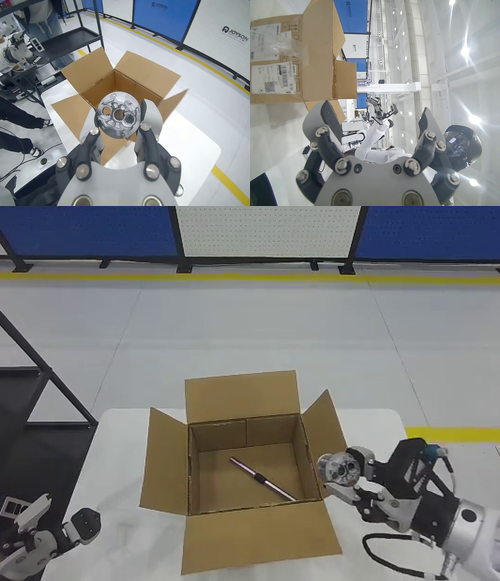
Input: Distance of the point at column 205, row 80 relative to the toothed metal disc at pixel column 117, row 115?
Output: approx. 2065 mm
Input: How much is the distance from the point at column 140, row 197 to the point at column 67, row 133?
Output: approx. 556 mm
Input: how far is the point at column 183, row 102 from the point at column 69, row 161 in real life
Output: approx. 1540 mm
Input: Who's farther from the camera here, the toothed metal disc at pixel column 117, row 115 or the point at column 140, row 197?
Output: the toothed metal disc at pixel column 117, row 115
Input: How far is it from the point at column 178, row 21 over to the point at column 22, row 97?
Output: approx. 3087 mm
